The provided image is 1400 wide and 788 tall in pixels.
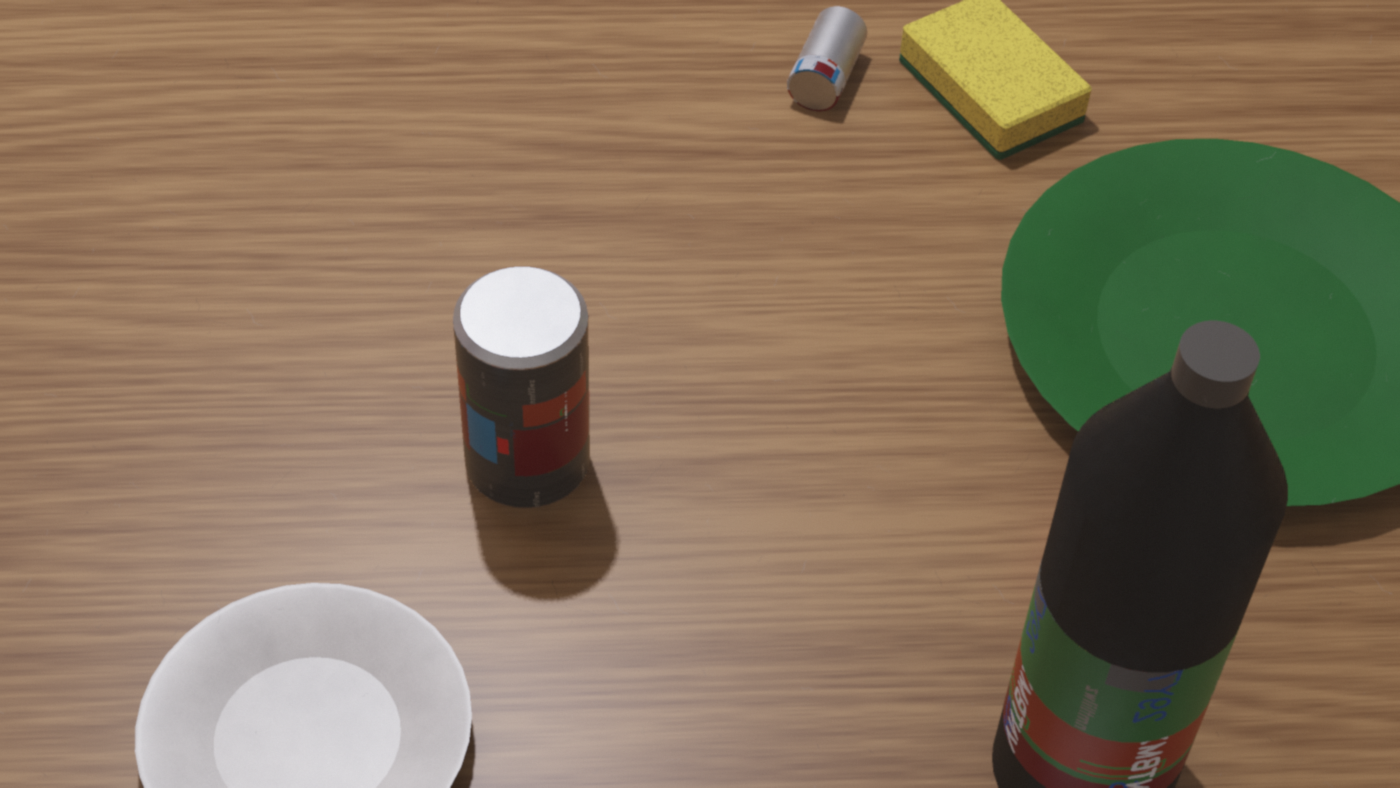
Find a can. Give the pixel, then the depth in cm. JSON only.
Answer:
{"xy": [523, 385], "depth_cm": 107.8}

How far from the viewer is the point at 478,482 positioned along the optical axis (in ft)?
3.794

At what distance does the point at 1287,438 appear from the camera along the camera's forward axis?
1202mm

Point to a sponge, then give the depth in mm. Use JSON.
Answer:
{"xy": [994, 75], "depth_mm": 1339}

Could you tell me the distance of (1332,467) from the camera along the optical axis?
117.9cm

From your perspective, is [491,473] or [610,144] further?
[610,144]

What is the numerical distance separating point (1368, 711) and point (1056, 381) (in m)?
0.237

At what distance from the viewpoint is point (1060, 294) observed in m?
1.254

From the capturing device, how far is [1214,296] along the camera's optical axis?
126.6cm

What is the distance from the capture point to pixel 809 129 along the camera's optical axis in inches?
53.01

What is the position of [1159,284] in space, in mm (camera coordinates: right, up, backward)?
(262, 62, -1270)

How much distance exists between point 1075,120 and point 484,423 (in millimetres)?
450

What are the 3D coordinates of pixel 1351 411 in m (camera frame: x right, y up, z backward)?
(0.356, -0.010, -1.215)

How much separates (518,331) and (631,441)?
137 mm

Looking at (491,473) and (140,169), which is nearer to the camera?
(491,473)

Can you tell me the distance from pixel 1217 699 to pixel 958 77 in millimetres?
426

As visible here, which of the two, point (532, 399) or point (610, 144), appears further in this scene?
point (610, 144)

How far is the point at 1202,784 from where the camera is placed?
1072mm

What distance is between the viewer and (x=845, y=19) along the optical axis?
4.467 feet
